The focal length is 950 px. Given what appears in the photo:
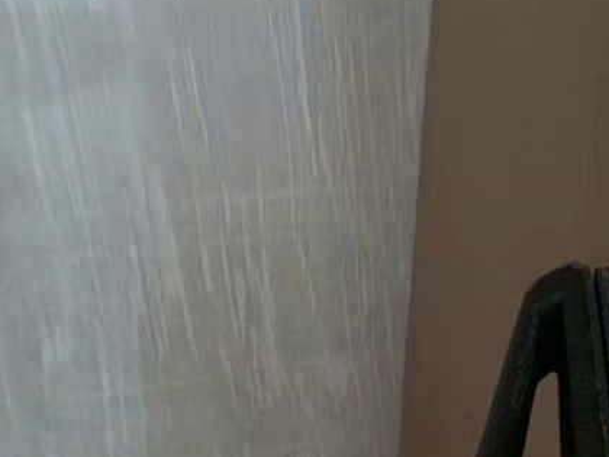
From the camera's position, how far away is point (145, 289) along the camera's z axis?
256mm

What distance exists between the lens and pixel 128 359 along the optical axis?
261mm

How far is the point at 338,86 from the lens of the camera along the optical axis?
252mm

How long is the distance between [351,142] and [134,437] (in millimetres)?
100

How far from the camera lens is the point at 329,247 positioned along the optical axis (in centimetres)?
26.6

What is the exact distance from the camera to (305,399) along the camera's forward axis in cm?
27.9

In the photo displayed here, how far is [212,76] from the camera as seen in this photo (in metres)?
0.243

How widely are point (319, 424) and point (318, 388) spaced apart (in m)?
0.013

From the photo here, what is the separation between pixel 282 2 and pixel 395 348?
0.103m

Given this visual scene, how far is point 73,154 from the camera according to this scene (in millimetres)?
241

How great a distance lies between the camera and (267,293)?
0.871 ft

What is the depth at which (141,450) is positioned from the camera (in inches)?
10.65

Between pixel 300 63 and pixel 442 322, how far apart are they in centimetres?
7.6

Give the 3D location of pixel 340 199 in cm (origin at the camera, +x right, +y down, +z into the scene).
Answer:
(1.0, -0.8, 26.2)

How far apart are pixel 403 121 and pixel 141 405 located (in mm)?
105

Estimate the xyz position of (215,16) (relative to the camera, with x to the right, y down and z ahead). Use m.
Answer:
(-0.020, -0.049, 0.239)

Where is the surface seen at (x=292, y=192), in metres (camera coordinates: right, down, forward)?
(-0.003, -0.009, 0.258)
